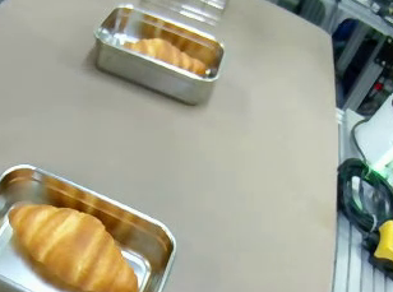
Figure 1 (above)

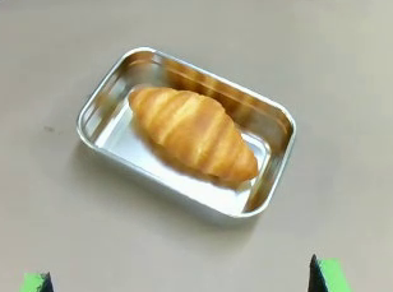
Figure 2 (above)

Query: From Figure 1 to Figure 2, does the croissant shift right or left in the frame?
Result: Right
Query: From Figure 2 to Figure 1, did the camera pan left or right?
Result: Right
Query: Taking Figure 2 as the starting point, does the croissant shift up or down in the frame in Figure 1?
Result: Down
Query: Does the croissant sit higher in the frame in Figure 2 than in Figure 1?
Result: Yes
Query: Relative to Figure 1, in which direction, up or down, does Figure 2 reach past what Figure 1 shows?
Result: Down
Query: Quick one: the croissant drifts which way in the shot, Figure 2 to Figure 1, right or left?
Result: Left
